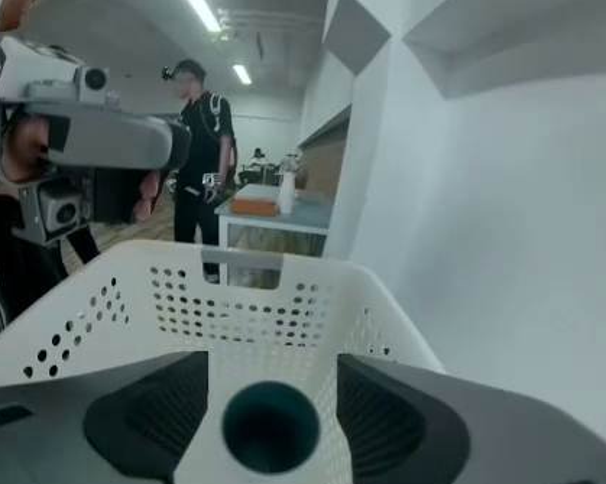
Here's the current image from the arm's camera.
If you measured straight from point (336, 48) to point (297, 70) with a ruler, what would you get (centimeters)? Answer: 417.2 centimeters
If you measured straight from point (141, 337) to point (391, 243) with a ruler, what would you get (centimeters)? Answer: 70.9 centimeters
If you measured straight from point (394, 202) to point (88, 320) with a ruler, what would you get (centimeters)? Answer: 72.9 centimeters
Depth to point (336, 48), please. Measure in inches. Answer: 29.1 inches
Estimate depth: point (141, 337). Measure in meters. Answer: 0.192 meters
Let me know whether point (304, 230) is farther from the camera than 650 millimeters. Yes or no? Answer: yes
